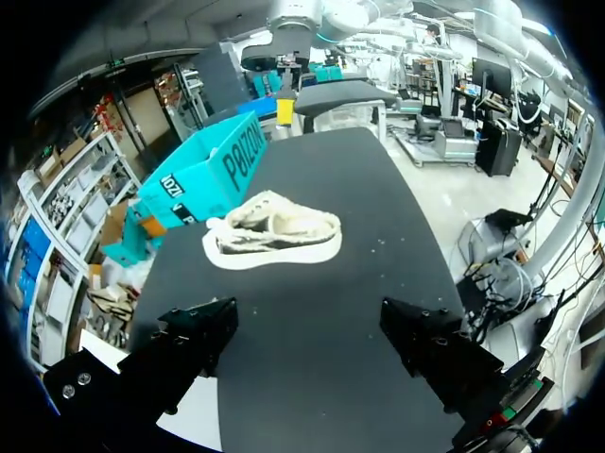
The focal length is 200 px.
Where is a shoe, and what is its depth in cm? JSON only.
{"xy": [290, 243], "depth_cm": 30.7}
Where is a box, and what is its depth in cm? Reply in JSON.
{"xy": [202, 181], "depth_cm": 38.9}
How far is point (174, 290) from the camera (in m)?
0.354
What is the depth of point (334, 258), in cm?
33.0
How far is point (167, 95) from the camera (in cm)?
245.6
